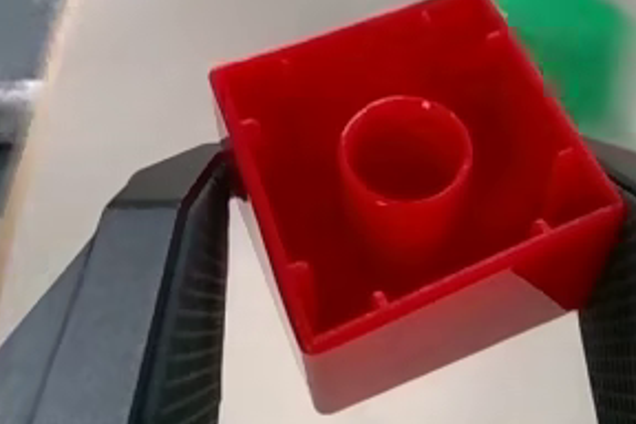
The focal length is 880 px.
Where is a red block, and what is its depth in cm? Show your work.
Location: (438, 213)
Endpoints: (370, 19), (483, 345)
Apparent size = sqrt((483 - 370)^2 + (345 - 19)^2) = 345 px
Real size ≈ 3.6 cm
Depth = focal length * real size / apparent size = 880 * 3.6 / 345 = 9.2 cm
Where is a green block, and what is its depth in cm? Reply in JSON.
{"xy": [570, 29], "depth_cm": 17.6}
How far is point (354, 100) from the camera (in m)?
0.098
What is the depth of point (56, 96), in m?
0.226
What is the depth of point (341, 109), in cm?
9.7
